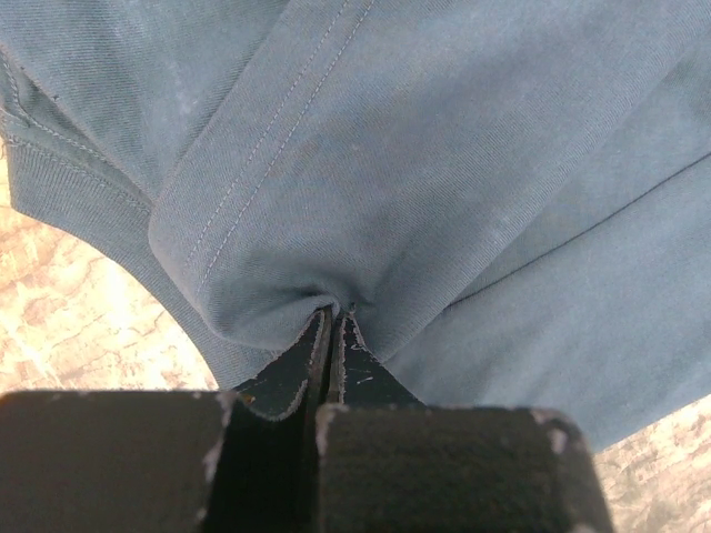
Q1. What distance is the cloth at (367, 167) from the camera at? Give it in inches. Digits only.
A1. 5.0

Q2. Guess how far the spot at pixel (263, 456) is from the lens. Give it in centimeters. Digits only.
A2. 4.8

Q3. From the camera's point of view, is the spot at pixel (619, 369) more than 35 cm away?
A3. nope

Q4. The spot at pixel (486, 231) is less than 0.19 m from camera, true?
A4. yep

